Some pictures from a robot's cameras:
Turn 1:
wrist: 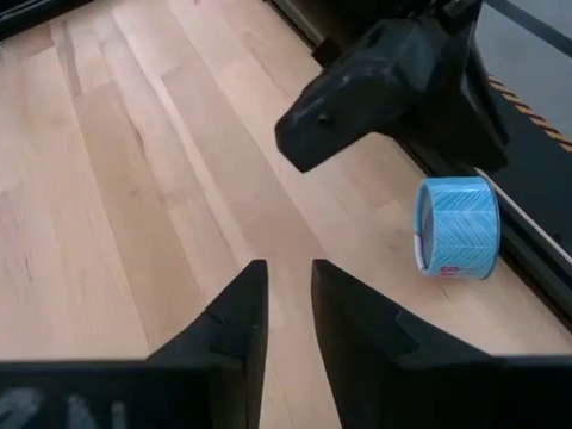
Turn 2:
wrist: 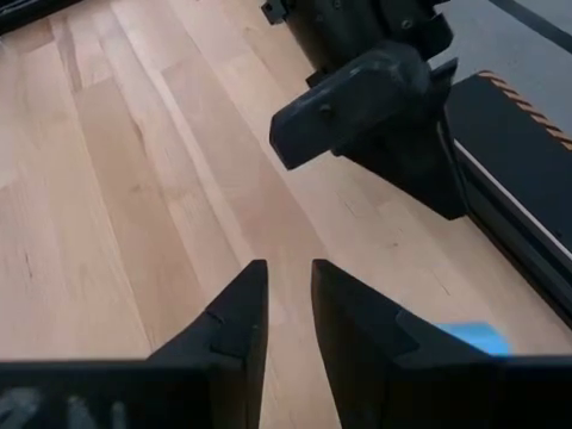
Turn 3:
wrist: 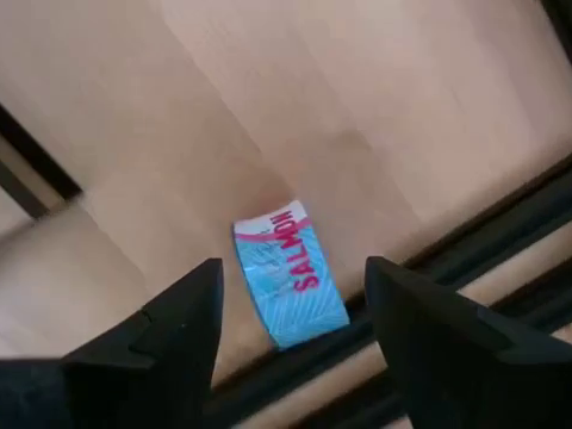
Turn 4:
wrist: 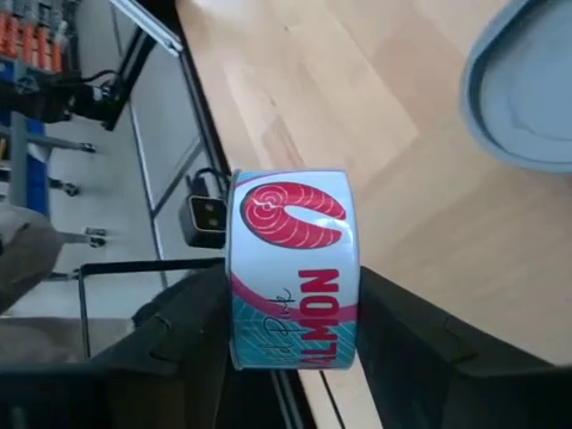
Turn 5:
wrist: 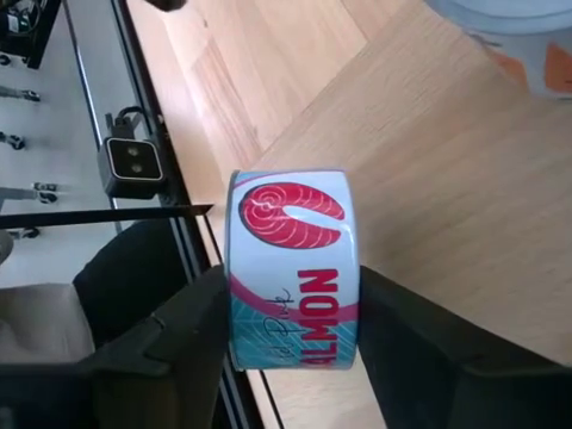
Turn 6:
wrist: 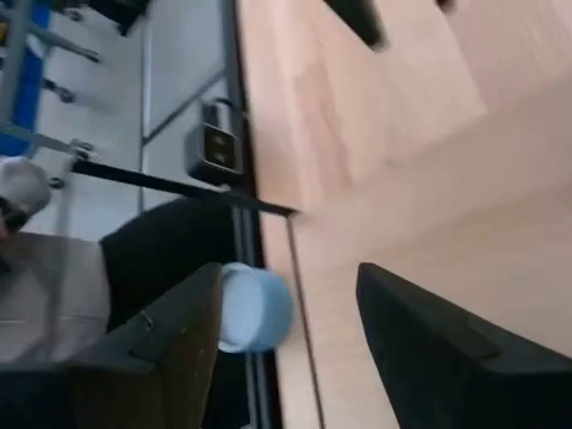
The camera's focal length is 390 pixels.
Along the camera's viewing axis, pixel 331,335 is 8.4 inches out.
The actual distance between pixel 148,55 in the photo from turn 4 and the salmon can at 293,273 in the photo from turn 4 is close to 27.6 inches.
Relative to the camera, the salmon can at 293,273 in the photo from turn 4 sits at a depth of 3.7 inches.
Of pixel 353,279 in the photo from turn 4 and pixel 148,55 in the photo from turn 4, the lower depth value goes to pixel 353,279 in the photo from turn 4.
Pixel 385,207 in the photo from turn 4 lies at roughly 8.9 inches from the camera.
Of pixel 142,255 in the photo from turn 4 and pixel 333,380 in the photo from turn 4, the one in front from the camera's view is pixel 333,380 in the photo from turn 4.
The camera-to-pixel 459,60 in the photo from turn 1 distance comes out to 6.1 inches.
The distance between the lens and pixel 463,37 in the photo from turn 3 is 7.5 inches.
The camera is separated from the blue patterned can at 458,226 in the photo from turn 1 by 8.7 inches.
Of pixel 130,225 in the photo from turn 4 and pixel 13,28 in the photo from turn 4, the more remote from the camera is pixel 13,28 in the photo from turn 4.
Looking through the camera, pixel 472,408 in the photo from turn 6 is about 2.4 inches away.
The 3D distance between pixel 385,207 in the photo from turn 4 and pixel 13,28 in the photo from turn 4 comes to 212.9 inches.
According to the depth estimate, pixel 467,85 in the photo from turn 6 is 9.7 inches from the camera.
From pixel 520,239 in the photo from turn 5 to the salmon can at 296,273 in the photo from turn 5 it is 3.0 inches.
